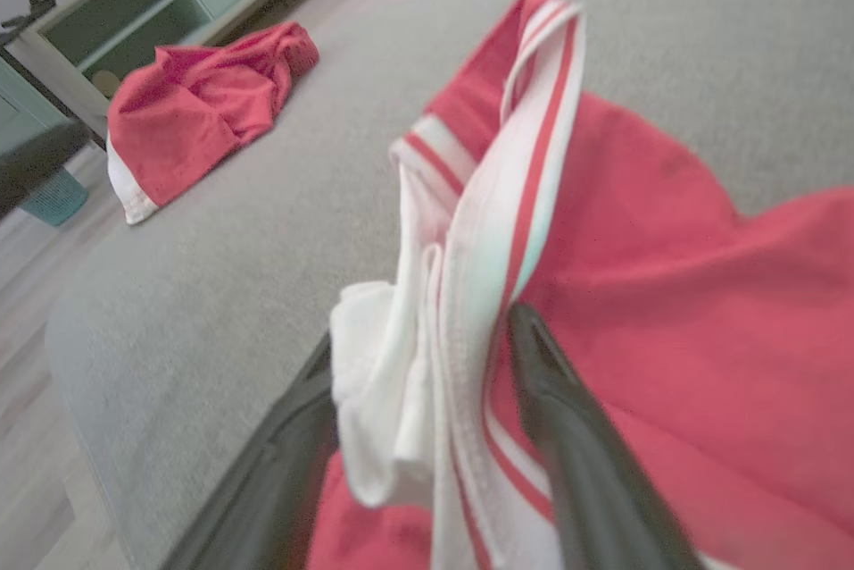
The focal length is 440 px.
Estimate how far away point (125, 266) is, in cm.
33.5
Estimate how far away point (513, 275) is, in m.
0.10
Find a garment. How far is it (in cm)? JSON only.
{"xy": [198, 104], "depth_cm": 34.3}
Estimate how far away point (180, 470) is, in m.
0.20
